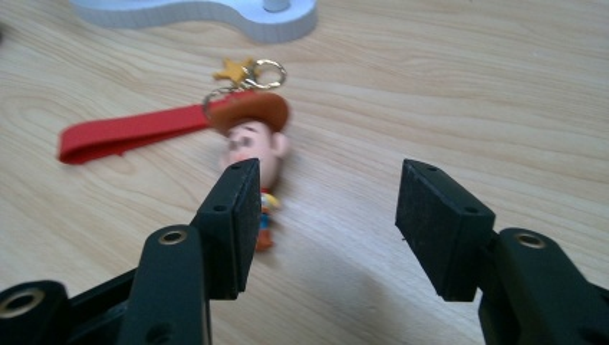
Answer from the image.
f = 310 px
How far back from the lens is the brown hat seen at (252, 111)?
14.6 centimetres

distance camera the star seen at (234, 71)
20.8 centimetres

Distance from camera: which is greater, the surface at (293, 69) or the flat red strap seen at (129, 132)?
The surface at (293, 69)

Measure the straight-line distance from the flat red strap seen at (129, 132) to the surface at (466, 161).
17.7 centimetres

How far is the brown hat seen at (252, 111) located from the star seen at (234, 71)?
7.7 centimetres

